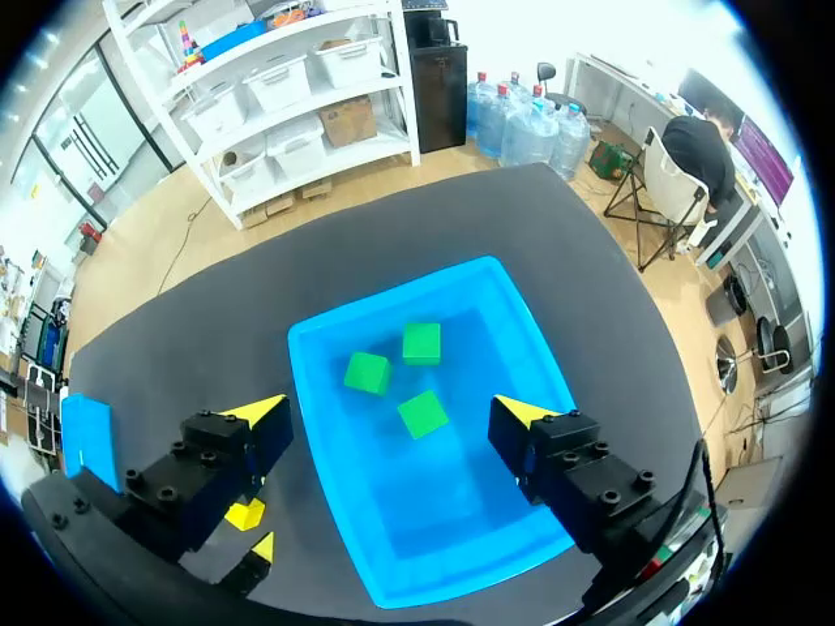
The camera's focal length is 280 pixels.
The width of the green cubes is 3.4 centimetres.
